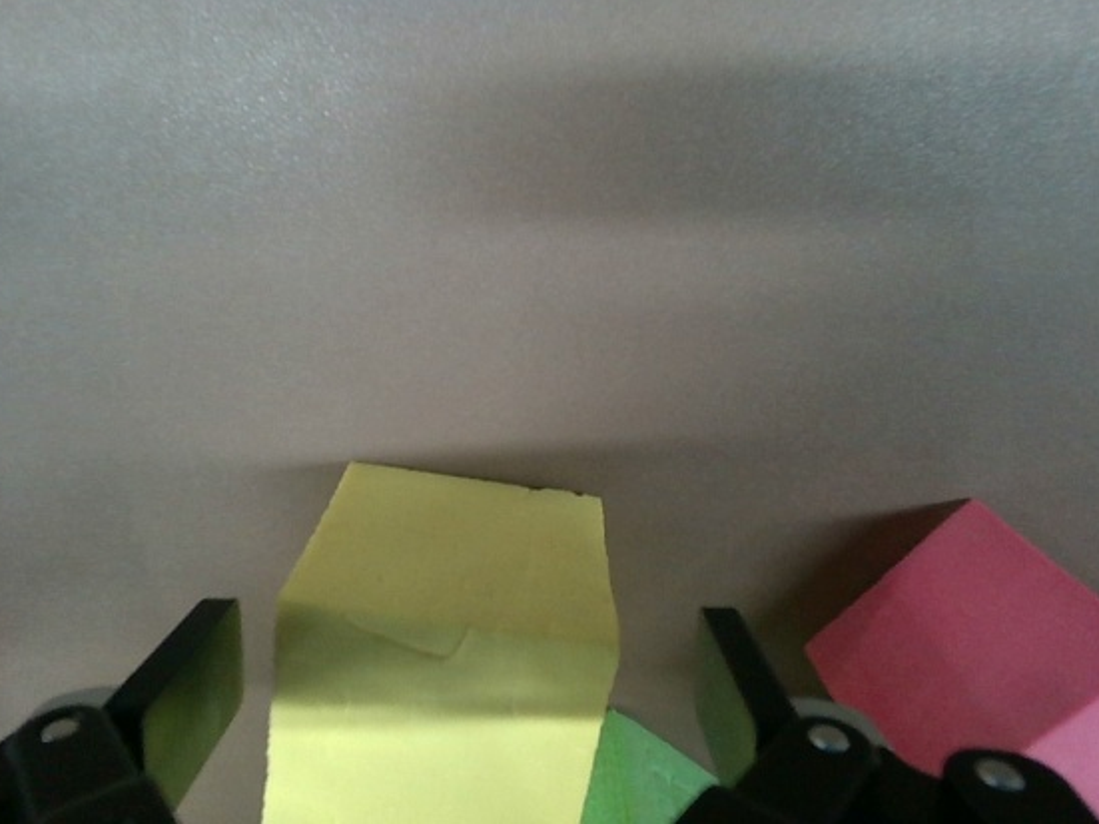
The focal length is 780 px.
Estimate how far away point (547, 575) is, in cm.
15.9
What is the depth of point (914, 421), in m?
0.191
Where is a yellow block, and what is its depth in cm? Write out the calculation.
Location: (443, 645)
Edge pixels: (277, 641), (617, 667)
Apparent span = sqrt((617 - 277)^2 + (667 - 641)^2) = 341 px
Actual span ≈ 6.2 cm
Distance from the camera = focal length * actual span / apparent span = 780 * 6.2 / 341 = 14.2 cm
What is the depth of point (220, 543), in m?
0.203
